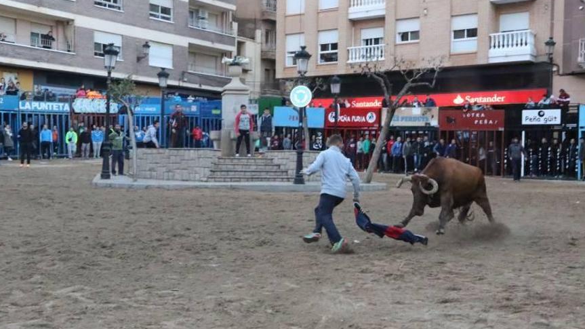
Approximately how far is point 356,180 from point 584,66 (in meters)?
24.2

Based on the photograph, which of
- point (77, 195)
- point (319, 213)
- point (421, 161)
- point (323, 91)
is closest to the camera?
point (319, 213)

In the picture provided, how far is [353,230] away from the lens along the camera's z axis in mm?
11688

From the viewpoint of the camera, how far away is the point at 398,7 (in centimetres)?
3686

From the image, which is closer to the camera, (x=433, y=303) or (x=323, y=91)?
(x=433, y=303)

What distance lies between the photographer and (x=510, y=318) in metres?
6.13

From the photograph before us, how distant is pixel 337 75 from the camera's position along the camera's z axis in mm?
39088

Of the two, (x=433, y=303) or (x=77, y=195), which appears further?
(x=77, y=195)

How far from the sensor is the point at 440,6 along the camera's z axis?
3540 cm

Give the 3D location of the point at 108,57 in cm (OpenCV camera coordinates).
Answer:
(-531, -309, 2056)

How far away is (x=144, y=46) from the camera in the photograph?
31.9 meters

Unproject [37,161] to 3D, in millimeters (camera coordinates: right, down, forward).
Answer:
(-10919, -116, 30490)

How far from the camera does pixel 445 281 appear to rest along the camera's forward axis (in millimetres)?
7719

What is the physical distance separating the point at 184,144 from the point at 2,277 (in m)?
24.1

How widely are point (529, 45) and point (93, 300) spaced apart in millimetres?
28815

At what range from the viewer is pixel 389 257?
9.20m

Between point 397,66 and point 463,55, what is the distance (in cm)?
330

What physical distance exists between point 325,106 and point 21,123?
1567 centimetres

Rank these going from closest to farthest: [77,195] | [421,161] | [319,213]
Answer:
1. [319,213]
2. [77,195]
3. [421,161]

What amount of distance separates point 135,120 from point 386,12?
14.1m

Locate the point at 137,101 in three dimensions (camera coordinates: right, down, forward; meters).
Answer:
(-7.34, -2.98, 33.66)

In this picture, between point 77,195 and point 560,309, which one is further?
point 77,195

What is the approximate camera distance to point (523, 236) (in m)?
11.2
